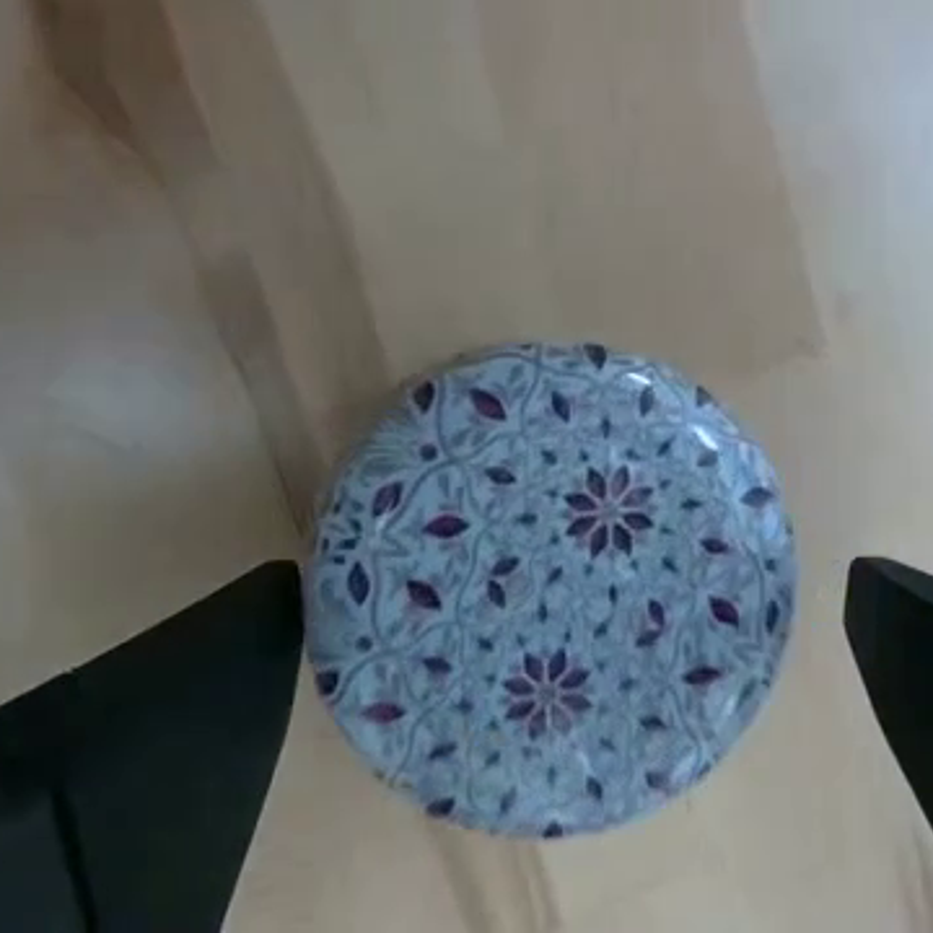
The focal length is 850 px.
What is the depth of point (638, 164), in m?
0.142
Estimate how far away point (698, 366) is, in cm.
14.6
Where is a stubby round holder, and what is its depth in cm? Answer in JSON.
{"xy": [553, 589], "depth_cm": 10.2}
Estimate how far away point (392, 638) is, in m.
0.099
